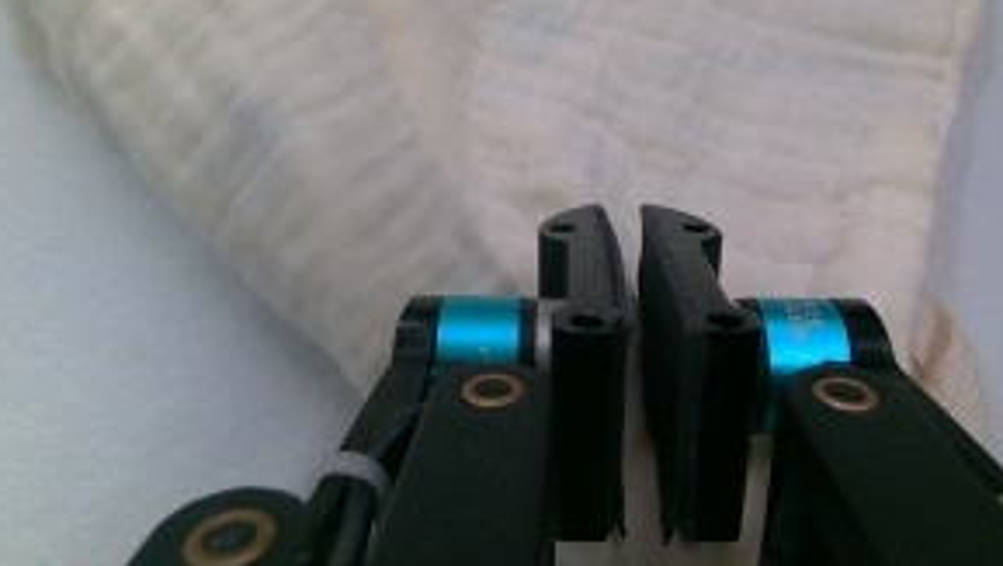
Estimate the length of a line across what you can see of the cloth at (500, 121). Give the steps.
True size ~ 14.1 cm
Endpoints: (102, 121), (949, 121)
Apparent size = 949 - 102 = 847 px
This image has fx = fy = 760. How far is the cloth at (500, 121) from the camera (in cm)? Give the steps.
Distance from the camera = focal length * true size / apparent size = 760 * 14.1 / 847 = 12.7 cm
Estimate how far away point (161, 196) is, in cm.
12.2
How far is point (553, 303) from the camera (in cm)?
8.2
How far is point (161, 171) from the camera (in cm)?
10.3
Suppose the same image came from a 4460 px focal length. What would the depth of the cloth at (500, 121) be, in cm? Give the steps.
Distance from the camera = focal length * true size / apparent size = 4460 * 14.1 / 847 = 74.2 cm
